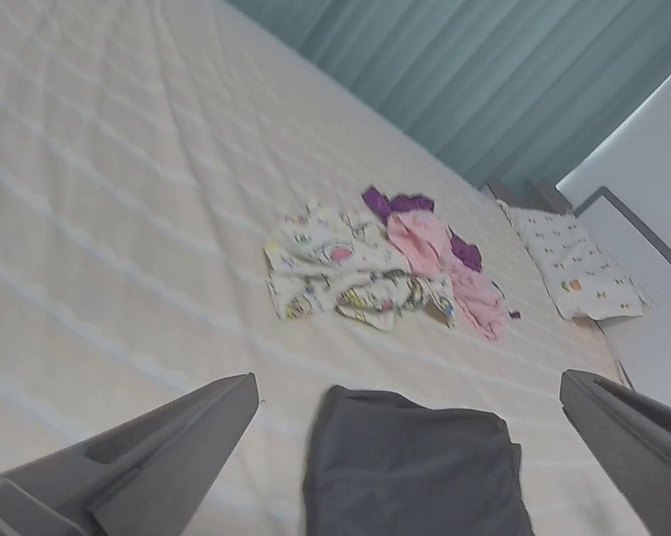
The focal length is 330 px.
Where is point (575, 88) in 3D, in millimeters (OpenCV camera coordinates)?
(1230, -925, 1276)

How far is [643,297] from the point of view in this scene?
3.087 feet

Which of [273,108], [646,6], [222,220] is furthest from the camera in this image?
[646,6]

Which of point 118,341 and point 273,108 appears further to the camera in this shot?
point 273,108

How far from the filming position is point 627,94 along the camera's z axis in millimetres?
1216

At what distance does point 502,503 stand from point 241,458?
31.7 centimetres

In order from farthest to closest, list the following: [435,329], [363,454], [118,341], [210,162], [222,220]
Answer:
1. [435,329]
2. [210,162]
3. [222,220]
4. [363,454]
5. [118,341]

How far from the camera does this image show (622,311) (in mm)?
931

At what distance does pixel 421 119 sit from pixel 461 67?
33.8 centimetres

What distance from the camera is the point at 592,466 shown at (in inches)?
19.97

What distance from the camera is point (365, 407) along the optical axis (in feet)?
1.098

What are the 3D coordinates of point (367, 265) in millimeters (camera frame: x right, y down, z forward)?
(43, -4, 453)

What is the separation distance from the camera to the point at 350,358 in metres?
0.412

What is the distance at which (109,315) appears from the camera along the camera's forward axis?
0.920 ft

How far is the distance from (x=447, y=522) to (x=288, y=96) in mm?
905

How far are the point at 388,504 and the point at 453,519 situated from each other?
0.287 ft

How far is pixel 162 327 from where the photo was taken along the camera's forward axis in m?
0.305

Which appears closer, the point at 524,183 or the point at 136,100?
the point at 136,100

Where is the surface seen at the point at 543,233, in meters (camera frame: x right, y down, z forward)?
(0.884, -0.128, 1.235)

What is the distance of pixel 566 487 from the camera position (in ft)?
1.434

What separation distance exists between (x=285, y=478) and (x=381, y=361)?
7.85 inches

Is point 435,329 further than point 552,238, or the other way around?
point 552,238

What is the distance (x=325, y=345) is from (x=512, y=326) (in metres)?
0.526
